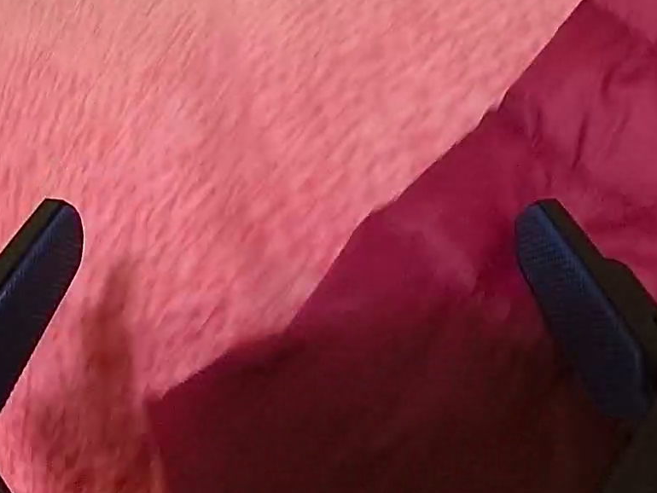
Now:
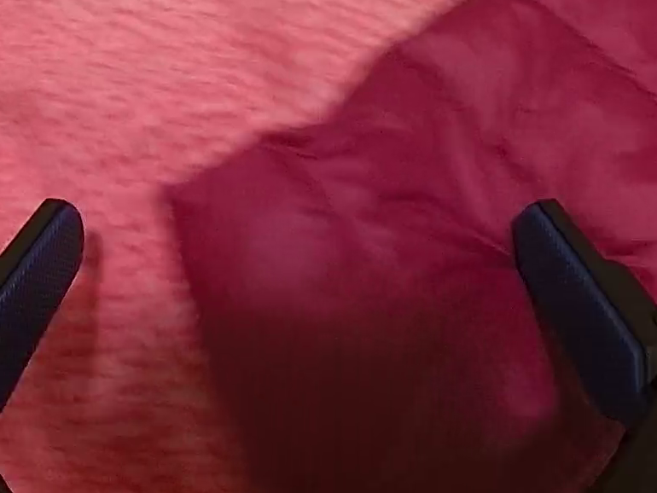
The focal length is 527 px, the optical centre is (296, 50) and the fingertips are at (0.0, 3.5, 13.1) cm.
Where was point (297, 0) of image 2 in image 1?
[270, 164]
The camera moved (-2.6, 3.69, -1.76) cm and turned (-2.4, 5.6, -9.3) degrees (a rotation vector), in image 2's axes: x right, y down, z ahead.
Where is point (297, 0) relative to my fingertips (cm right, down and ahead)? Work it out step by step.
Same point in image 1: (270, 164)
Lens distortion: small
Corrected for the turn = (270, 164) rotated by (2.4, -5.6, 9.3) degrees = (202, 132)
Shift in y = 132 − 0 = 132 px
Pixels from centre = 132 − 50 = 82 px
Depth = (focal length × move down − pixels from centre × move ahead) ÷ shift = (527 × 3.69 − 82 × (-1.76)) ÷ 132 = (1944.63 − (-144.32)) ÷ 132 = 2088.95 ÷ 132 = 15.8 cm
Right of the camera = (x − centre x) × depth ÷ focal length = (297 − 296) × 15.8 ÷ 527 = 0.0 cm
Down from the camera = (y − centre y) × depth ÷ focal length = (0 − 50) × 15.8 ÷ 527 = -1.5 cm
From the fingertips = (right, down, depth) − fingertips = (0.0, -1.5, 15.8) − (0.0, 3.5, 13.1) = (0.0, -5.0, 2.7) cm
Is that point where the fingertips would close? no
